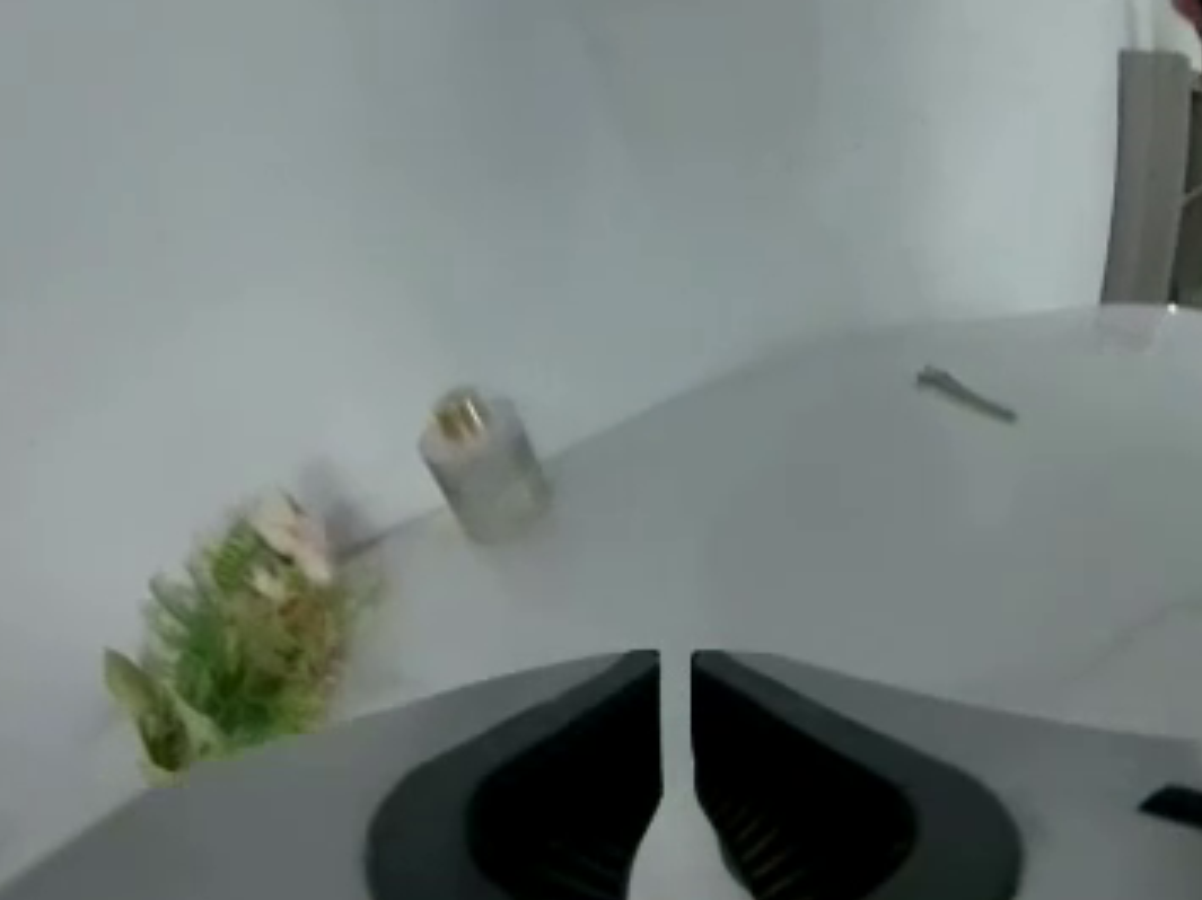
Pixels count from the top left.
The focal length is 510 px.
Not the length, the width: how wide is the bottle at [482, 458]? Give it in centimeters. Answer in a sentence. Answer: The breadth of the bottle at [482, 458] is about 6.3 cm.
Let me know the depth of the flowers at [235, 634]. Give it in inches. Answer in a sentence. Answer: The distance from the camera to the flowers at [235, 634] is 7.6 in.
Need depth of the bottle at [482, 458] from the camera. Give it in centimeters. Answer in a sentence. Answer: The range from the camera to the bottle at [482, 458] is 29.3 cm.
